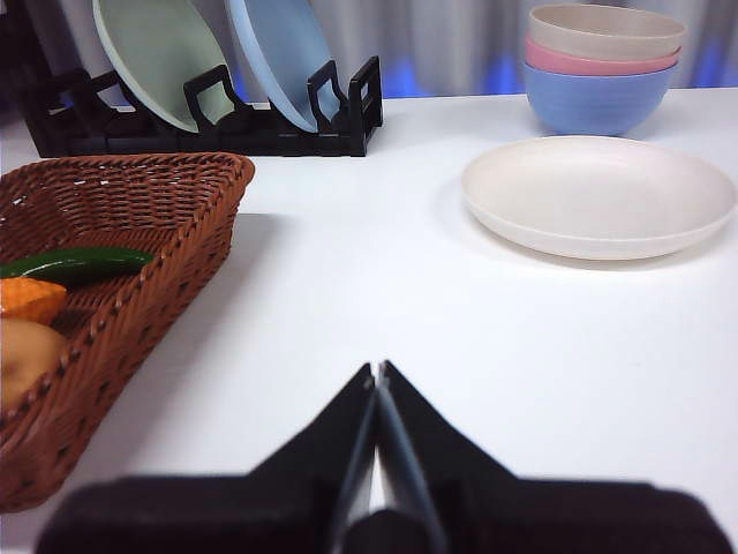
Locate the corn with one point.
(28, 299)

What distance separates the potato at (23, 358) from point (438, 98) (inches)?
25.2

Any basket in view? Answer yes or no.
Yes

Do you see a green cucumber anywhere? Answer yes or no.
Yes

